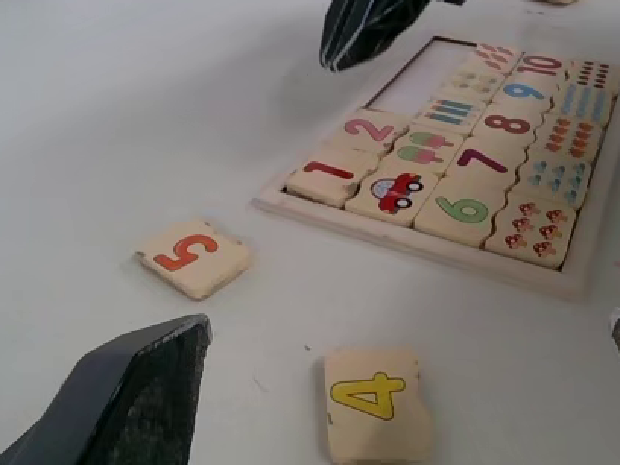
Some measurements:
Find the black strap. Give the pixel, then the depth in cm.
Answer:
No black strap in view, so I can't say.
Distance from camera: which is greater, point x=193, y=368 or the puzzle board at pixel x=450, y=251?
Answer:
the puzzle board at pixel x=450, y=251
